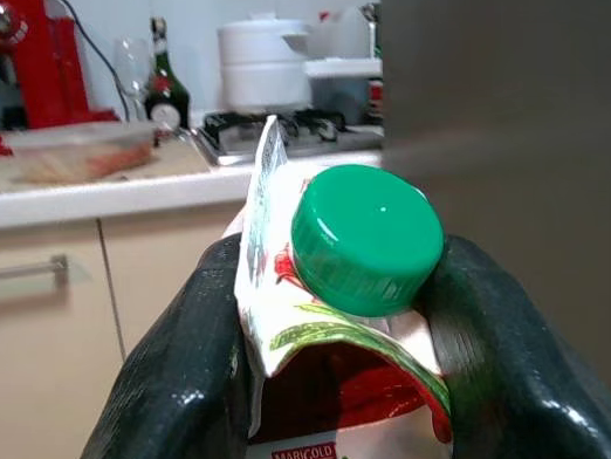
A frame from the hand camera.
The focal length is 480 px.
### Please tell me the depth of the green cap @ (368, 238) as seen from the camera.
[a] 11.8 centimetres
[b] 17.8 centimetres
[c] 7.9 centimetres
c

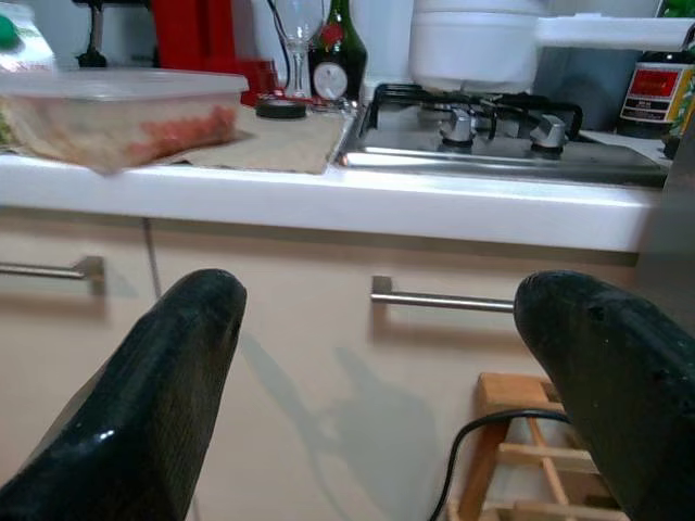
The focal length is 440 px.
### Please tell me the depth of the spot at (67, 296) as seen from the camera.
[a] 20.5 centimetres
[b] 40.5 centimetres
b

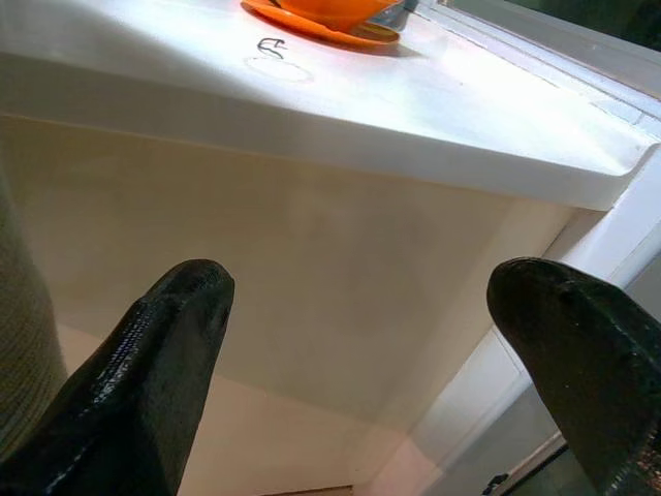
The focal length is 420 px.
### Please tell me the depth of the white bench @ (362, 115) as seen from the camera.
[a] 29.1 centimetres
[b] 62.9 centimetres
a

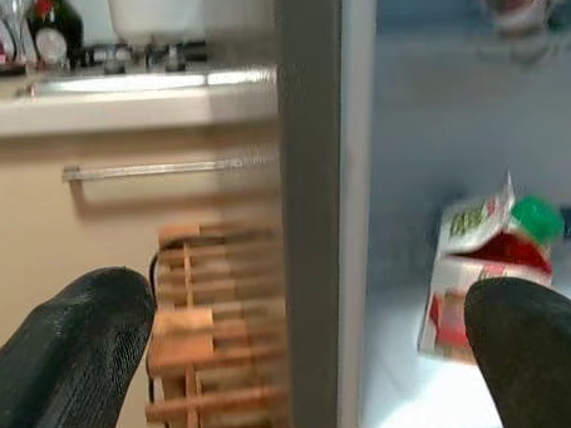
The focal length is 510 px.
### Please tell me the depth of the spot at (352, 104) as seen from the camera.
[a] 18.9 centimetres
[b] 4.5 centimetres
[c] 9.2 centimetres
a

